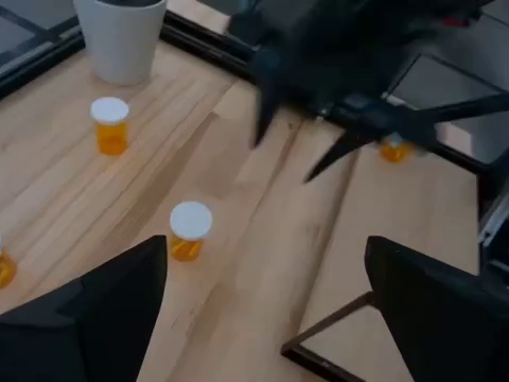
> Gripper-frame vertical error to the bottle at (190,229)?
4.1 inches down
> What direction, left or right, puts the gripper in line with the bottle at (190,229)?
Left
